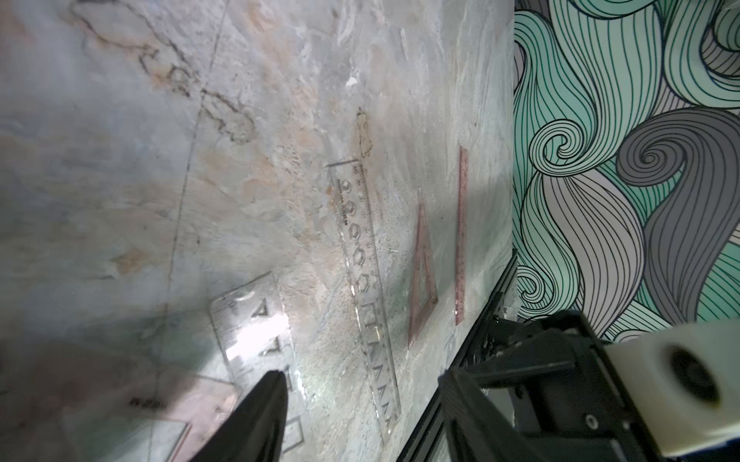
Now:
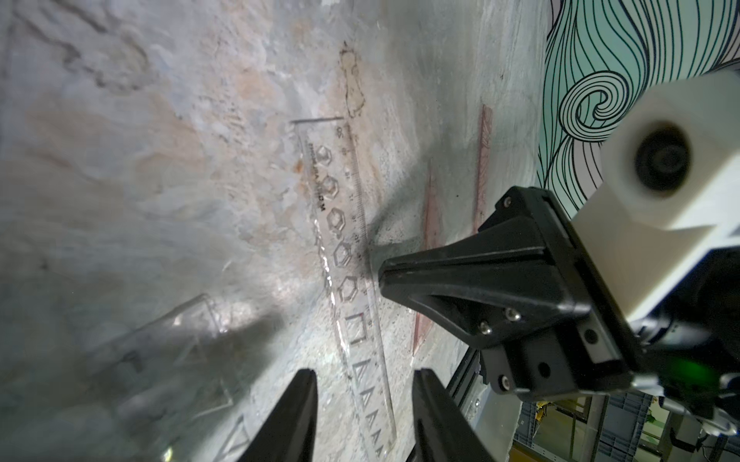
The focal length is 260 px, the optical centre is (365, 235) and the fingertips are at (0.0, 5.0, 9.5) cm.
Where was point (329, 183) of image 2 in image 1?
[350, 205]
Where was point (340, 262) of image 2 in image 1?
[357, 262]
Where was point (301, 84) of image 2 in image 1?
[333, 136]
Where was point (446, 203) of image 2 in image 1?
[433, 223]
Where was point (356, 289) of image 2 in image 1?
[368, 284]
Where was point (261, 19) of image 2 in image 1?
[312, 98]
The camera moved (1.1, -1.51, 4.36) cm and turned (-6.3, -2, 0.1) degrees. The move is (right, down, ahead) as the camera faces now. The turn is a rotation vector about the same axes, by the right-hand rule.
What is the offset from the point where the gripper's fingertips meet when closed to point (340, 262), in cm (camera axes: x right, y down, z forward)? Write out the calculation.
Match in image 1: (357, 262)
Lens distortion: small
Corrected for the turn = (357, 262) rotated by (6.3, 2, -0.1) degrees = (366, 233)
Parallax in y = 233 - 262 = -29 px
Pixels from centre = 233 - 235 = -2 px
Depth = (focal length · move down - pixels from centre · move ahead) / parallax = (260 · (-1.51) - (-2) · 4.36) / (-29) = (-392.6 - (-8.72)) / (-29) = -383.88 / (-29) = 13.2 cm
Right of the camera = (x - centre x) · depth / focal length = (340 - 365) · 13.2 / 260 = -1.3 cm
Down from the camera = (y - centre y) · depth / focal length = (262 - 235) · 13.2 / 260 = 1.4 cm
From the fingertips = (right, down, depth) - fingertips = (-1.3, 1.4, 13.2) - (0.0, 5.0, 9.5) = (-1.3, -3.6, 3.7) cm
If I closed now, would that point be between the fingertips? no
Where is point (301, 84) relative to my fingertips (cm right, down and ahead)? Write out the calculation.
Match in image 1: (333, 136)
Lens distortion: small
Corrected for the turn = (333, 136) rotated by (6.3, 2, -0.1) degrees = (341, 102)
Parallax in x = 341 - 301 = 40 px
Pixels from centre = 341 - 365 = -24 px
Depth = (focal length · move right - pixels from centre · move ahead) / parallax = (260 · 1.1 - (-24) · 4.36) / 40 = (286 - (-104.64)) / 40 = 390.64 / 40 = 9.8 cm
Right of the camera ≈ -2.4 cm
Down from the camera ≈ -5.3 cm
From the fingertips = (right, down, depth) - fingertips = (-2.4, -5.3, 9.8) - (0.0, 5.0, 9.5) = (-2.4, -10.3, 0.3) cm
If I closed now, would that point be between the fingertips? no
